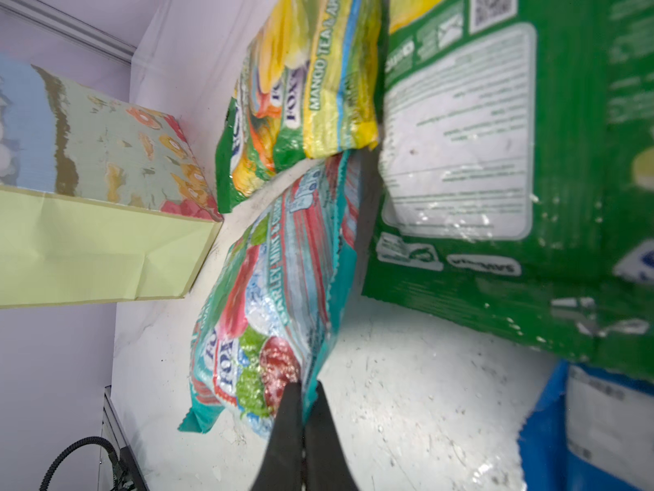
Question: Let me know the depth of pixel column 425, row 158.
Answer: About 4 inches.

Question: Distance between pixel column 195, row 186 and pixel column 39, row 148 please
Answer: About 5 inches.

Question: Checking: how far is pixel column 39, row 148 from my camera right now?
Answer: About 7 inches.

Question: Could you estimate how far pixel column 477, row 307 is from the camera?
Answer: About 4 inches.

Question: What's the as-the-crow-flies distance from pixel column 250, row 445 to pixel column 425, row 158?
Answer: About 9 inches.

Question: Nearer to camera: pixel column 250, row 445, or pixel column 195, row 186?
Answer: Pixel column 250, row 445.

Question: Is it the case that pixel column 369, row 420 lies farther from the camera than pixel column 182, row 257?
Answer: No.

